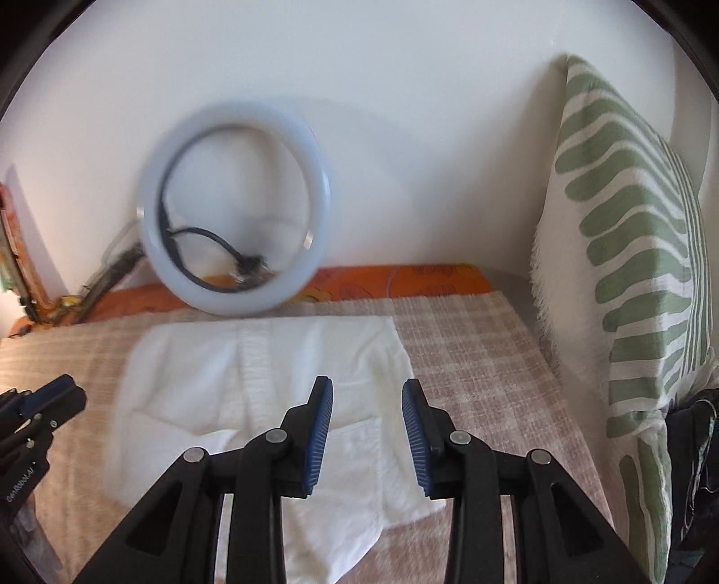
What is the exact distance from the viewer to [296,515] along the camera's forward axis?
0.152 metres

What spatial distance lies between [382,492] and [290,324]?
18.1cm

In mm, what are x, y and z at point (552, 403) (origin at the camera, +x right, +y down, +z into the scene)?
(222, 108, 252)

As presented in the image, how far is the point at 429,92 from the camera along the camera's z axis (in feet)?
0.784

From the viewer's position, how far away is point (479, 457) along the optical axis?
6.4 cm

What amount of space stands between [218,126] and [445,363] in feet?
1.210

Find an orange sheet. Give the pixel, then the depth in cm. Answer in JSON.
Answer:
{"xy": [405, 279], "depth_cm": 40.4}

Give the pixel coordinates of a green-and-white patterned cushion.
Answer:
[629, 270]

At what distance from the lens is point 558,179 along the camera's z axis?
0.900 ft

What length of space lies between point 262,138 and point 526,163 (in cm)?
36.4

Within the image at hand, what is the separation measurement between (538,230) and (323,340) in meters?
0.345

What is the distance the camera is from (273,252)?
357 millimetres

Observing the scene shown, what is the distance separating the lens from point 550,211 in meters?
0.299

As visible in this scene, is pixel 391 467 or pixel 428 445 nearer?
pixel 428 445

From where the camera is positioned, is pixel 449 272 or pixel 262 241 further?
pixel 449 272

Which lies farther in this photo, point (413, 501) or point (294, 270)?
point (294, 270)

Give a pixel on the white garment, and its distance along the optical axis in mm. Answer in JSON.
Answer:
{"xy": [252, 382], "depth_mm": 220}

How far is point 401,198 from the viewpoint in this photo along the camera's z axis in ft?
1.120

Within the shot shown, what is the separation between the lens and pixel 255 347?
0.246 metres

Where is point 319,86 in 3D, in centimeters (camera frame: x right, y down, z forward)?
(-4.7, -24.6, 22.4)
